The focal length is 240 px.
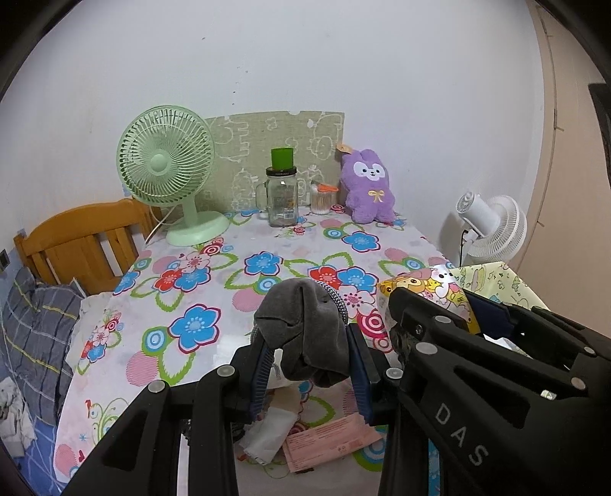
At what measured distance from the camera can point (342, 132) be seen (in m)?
0.580

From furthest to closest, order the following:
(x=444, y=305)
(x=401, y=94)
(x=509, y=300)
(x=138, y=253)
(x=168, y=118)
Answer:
(x=138, y=253)
(x=401, y=94)
(x=168, y=118)
(x=509, y=300)
(x=444, y=305)

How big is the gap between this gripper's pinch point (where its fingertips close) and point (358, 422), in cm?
14.7

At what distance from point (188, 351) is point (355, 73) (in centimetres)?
73.9

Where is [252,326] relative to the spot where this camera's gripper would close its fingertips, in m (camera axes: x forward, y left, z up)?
(0.180, 0.076, -0.047)

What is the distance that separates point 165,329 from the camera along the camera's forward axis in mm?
294

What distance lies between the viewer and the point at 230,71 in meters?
0.427

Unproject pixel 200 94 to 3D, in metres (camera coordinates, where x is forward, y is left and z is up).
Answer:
(0.446, 0.283, 0.453)

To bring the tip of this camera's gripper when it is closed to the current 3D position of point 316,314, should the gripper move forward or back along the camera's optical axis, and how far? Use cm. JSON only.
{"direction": "back", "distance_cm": 3.6}

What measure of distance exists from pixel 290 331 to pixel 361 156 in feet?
2.025

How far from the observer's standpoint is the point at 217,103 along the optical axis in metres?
0.475

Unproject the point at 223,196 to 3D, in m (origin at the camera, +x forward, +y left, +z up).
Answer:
(0.628, 0.243, 0.203)

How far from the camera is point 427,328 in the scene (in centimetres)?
7.8

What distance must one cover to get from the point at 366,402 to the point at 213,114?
674 mm

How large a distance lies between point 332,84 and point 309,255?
476 mm

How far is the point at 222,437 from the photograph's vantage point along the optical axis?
4.6 cm

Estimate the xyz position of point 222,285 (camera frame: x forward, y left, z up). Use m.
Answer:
(0.382, 0.145, -0.032)

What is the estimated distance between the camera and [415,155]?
63.9cm

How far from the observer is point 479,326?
102 mm

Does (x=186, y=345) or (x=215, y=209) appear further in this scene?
(x=215, y=209)

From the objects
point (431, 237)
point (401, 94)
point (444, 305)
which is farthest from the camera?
point (431, 237)

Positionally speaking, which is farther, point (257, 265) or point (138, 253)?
point (138, 253)

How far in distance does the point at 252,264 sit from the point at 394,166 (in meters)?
0.536

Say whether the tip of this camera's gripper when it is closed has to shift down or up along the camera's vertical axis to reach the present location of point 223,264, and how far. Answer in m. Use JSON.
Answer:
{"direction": "up", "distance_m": 0.038}

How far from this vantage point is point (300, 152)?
0.596m

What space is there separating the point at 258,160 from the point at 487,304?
62.7 centimetres
